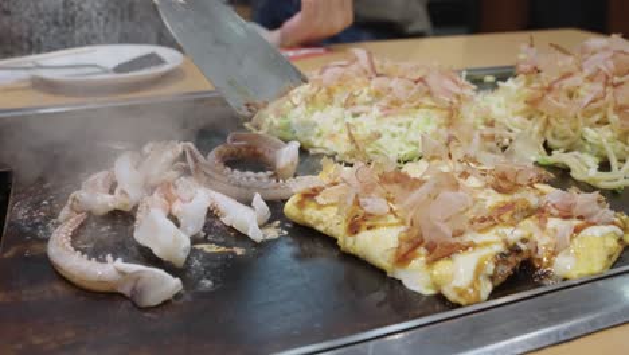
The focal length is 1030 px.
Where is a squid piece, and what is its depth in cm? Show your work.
Location: (108, 270)
Endpoints: (49, 244), (171, 297)
Size in pixels = √((171 − 49)² + (297 − 244)²) = 133 px
Physical size ≈ 8.0 cm
Distance from the camera = focal length × physical size ÷ size in pixels = 1030 × 8.0 ÷ 133 = 62.0 cm
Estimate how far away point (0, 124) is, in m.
0.877
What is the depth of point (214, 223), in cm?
70.9
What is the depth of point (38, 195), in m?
0.742
